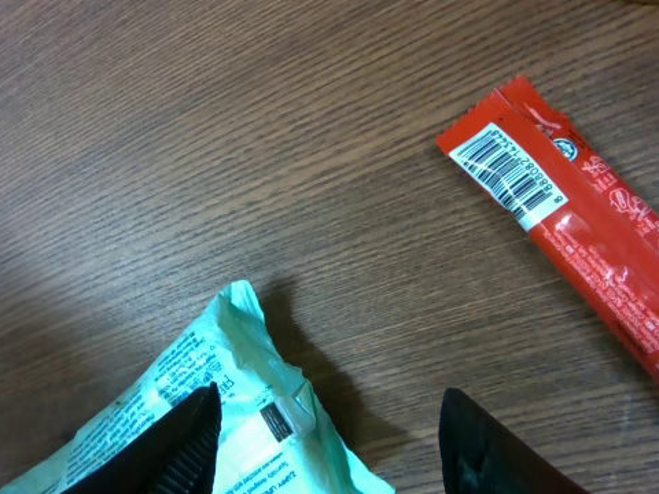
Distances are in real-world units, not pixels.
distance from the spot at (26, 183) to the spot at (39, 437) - 109 mm
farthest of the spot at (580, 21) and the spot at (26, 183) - The spot at (26, 183)
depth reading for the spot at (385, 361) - 144 mm
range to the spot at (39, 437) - 183 mm
